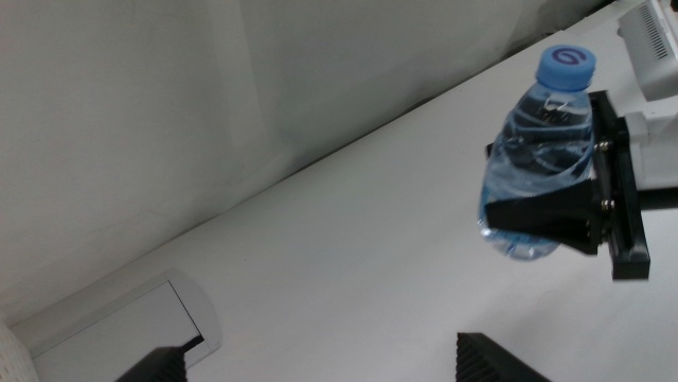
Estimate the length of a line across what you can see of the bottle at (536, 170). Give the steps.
Actual span ≈ 14.6 cm
Endpoints: (500, 252), (589, 51)
Apparent span = √((589 − 500)² + (252 − 51)²) = 220 px
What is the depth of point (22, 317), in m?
0.48
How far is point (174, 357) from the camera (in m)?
0.10
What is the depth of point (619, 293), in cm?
43.5
